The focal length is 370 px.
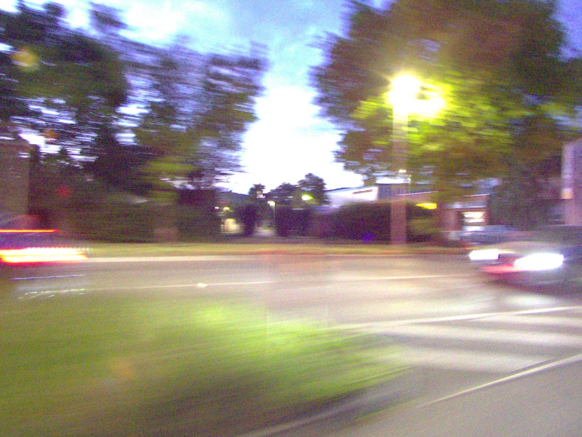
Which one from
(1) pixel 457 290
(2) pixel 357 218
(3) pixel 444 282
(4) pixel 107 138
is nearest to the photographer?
(1) pixel 457 290

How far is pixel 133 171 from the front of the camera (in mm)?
17824

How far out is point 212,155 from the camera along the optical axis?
18908 millimetres

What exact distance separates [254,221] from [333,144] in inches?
253

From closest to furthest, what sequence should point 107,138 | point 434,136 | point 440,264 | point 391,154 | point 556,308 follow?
point 556,308 → point 440,264 → point 434,136 → point 391,154 → point 107,138

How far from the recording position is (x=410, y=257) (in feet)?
43.3

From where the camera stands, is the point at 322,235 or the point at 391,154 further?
the point at 322,235

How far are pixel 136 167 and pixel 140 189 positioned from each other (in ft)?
4.23

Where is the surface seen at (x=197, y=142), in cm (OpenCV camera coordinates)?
(-304, -237, 1191)

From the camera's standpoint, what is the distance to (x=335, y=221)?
2205 cm

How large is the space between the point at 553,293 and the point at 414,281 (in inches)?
104

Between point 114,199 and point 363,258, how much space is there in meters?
10.7

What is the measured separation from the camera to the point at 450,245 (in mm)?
16166

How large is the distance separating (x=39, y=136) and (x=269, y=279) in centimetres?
2330

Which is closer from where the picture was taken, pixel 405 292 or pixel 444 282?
pixel 405 292

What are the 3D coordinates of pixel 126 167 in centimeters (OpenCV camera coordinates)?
(-857, -253, 1891)

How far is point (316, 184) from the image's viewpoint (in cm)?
6112

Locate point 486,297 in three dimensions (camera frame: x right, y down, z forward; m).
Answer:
(3.63, 1.41, 7.07)

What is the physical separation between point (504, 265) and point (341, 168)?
1175cm

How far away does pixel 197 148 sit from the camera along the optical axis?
13852 mm

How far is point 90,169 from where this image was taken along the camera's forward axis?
60.1 ft

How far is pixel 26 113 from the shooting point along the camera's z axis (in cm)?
1580

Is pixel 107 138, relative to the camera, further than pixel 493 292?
Yes
